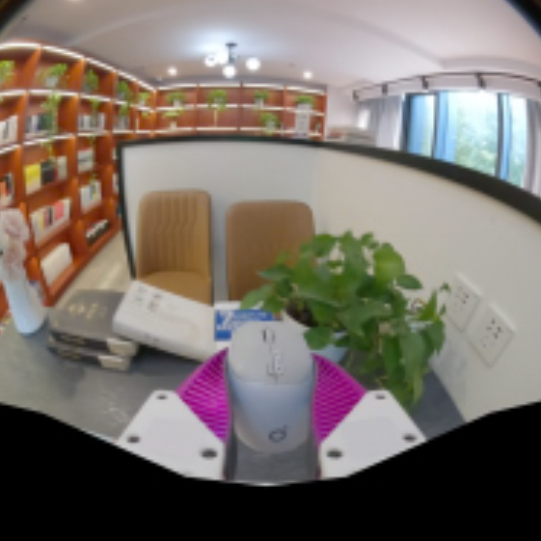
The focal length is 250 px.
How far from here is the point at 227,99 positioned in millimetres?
3699

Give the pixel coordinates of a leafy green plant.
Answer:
[342,296]

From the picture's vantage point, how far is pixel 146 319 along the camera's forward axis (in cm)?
45.3

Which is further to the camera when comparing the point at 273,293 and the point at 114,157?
the point at 114,157

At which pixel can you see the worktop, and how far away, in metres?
[88, 374], 0.391 metres

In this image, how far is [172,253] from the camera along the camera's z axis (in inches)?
50.34

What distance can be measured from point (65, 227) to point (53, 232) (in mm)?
222

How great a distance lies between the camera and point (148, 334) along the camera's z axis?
1.414 ft

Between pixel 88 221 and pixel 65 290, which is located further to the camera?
pixel 88 221

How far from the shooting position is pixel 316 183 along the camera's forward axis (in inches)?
51.97

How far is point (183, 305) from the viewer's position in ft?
1.792

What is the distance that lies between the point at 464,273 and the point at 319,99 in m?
4.660

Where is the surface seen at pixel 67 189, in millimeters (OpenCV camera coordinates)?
(-1982, -759, 1765)

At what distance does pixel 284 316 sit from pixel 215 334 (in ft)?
0.554

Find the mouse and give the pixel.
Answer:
[270, 389]

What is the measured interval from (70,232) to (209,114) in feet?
10.377

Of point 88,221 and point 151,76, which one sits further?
point 151,76

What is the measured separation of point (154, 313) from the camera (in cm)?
47.9

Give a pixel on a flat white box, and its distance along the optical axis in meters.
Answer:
[163, 316], 0.485 meters

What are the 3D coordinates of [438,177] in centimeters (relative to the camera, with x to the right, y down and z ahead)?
(39.1, -20.8, 46.1)

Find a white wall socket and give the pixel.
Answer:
(484,325)

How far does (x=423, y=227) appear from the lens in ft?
1.747
